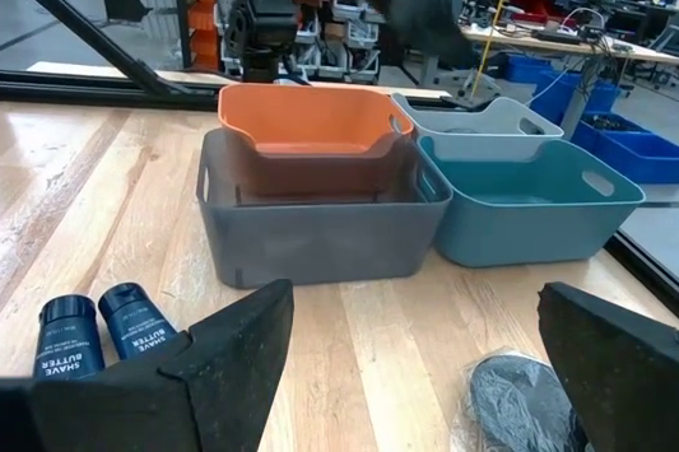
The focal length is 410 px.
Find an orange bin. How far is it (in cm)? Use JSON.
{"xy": [317, 139], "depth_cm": 54.3}
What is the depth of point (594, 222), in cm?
37.5
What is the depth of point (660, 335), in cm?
7.2
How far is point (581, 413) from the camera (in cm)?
8.6
